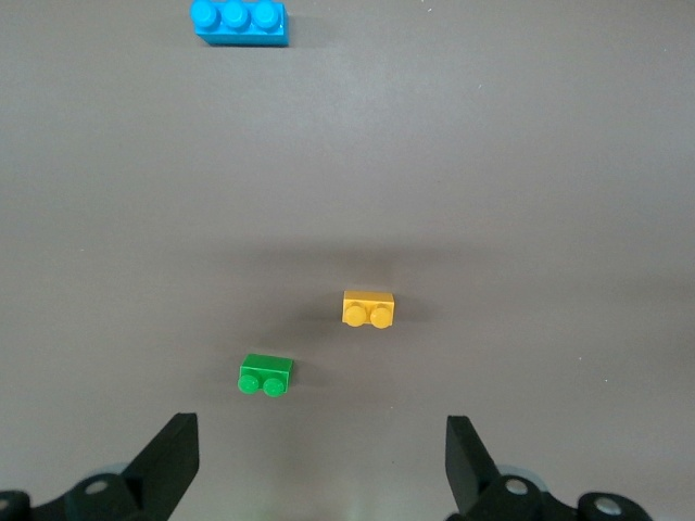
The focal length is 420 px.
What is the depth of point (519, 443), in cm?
61.0
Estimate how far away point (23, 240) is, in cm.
53.5
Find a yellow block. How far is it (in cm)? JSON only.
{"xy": [368, 308], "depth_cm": 51.4}
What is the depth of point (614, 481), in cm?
62.6
